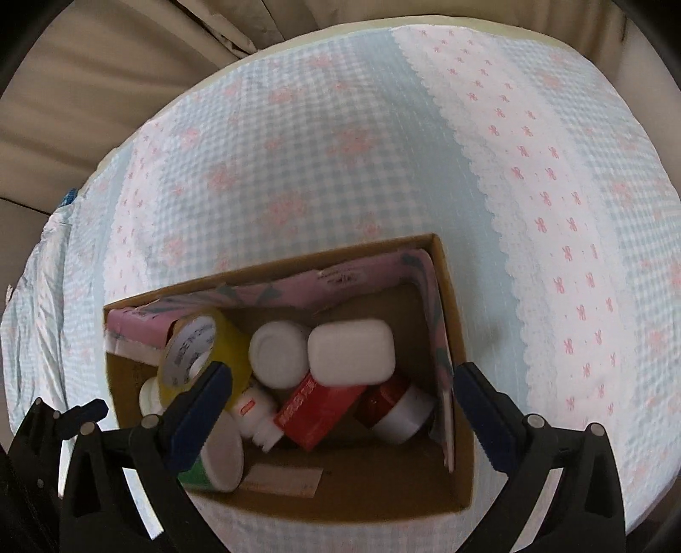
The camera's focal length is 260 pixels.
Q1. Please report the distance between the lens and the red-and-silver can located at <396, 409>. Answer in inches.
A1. ~6.3 inches

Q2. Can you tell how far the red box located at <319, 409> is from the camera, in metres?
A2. ~0.182 metres

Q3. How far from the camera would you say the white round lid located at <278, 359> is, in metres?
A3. ~0.191 metres

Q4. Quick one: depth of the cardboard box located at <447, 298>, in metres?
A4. ~0.121 metres

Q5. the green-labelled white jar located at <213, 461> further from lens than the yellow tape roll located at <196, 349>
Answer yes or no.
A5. no

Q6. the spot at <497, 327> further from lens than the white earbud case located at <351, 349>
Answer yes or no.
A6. yes

